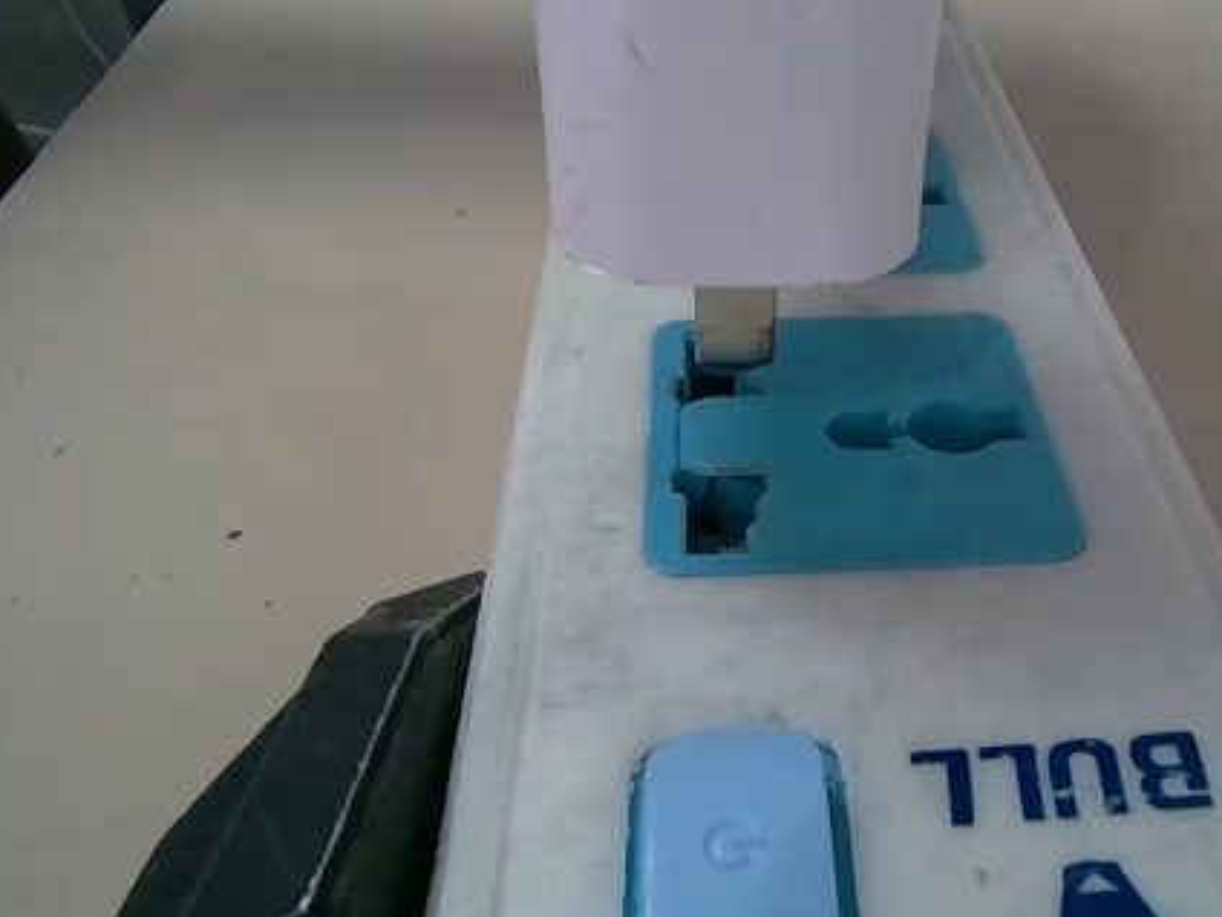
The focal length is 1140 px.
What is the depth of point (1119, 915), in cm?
6.5
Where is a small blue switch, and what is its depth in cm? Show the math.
Location: (730, 834)
Opposite edges: (637, 896), (832, 881)
Apparent span = sqrt((832 - 637)^2 + (896 - 881)^2) = 196 px
Physical span: about 1.1 cm
Distance = focal length * physical span / apparent span = 1140 * 1.1 / 196 = 6.4 cm
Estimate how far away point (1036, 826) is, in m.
0.068
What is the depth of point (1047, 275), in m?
0.112
